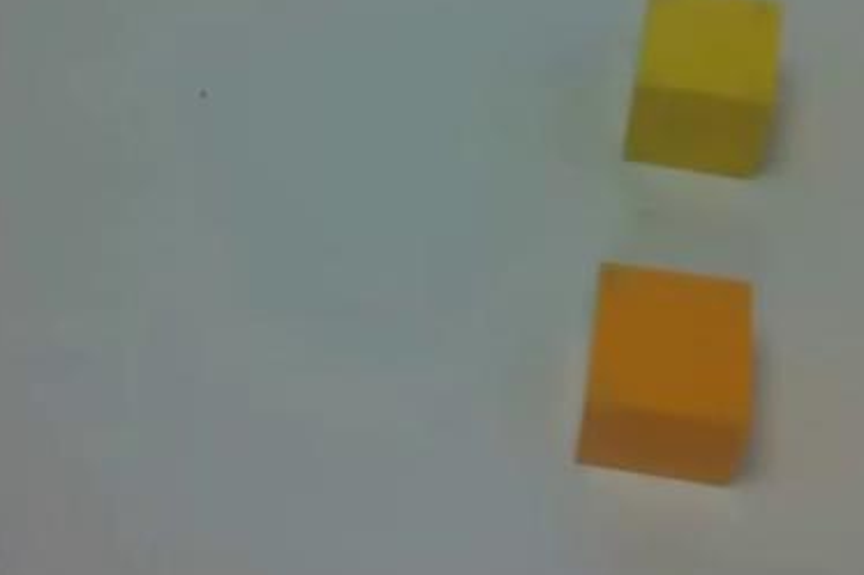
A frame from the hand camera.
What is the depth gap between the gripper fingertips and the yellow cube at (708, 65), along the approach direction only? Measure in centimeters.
That'd be 28.8 centimeters.
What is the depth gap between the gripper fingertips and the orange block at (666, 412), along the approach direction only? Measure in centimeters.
That'd be 19.4 centimeters.
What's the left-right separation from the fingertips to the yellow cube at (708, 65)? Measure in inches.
Roughly 3.5 inches right.
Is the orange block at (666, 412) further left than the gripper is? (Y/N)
N
